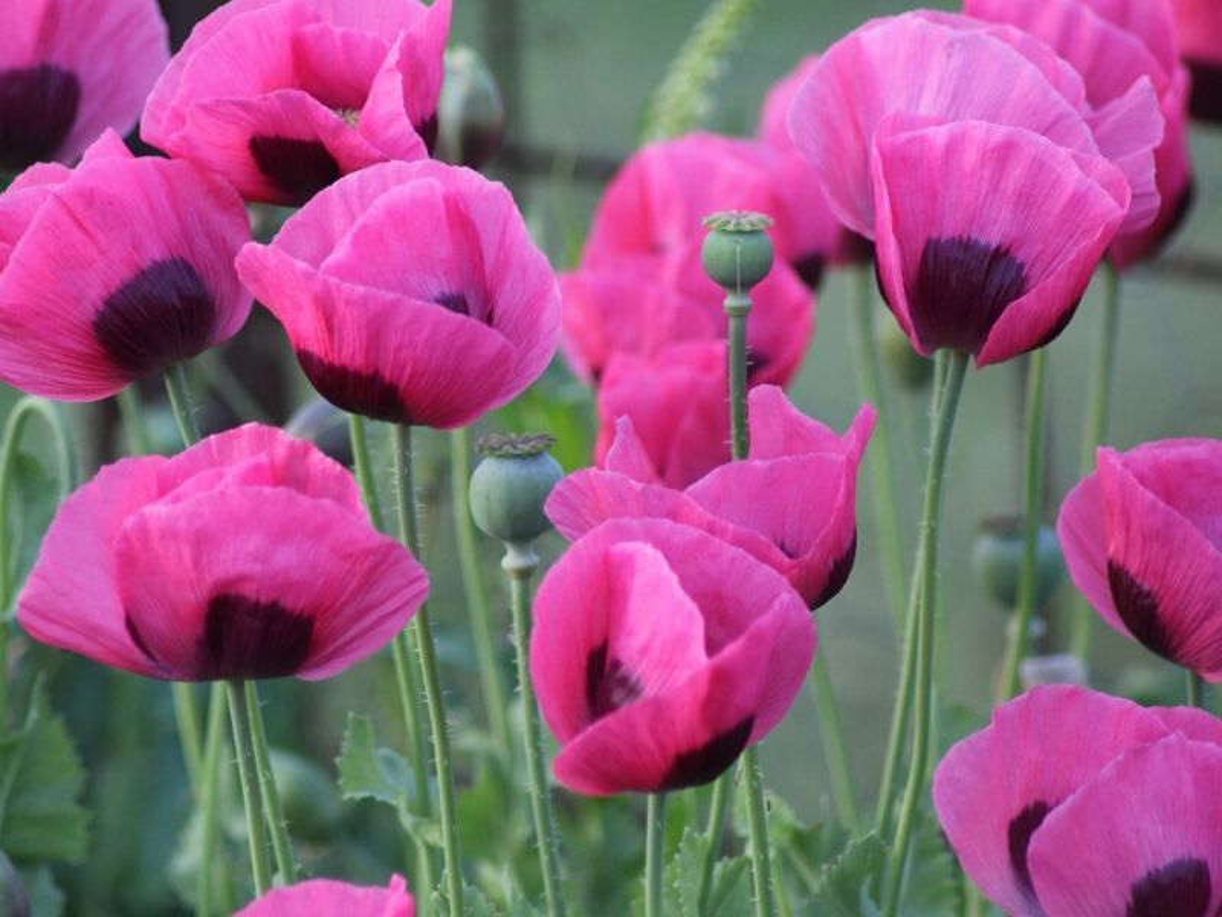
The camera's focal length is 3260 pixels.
> Give me the width of the green seed pod at pixel (514, 486), please.
[A] 1.3 in
[B] 2.0 in
[C] 0.8 in
[D] 3.0 in
[C] 0.8 in
> Report the longest visible dimension of the magenta poppy flower at pixel (222, 564).
[A] 3.6 in
[B] 0.4 in
[C] 0.9 in
[D] 1.8 in
[A] 3.6 in
> What's the as-the-crow-flies distance from the green seed pod at pixel (514, 486) to the magenta poppy flower at pixel (222, 564)?
[A] 2.3 in
[B] 4.0 in
[C] 1.3 in
[B] 4.0 in
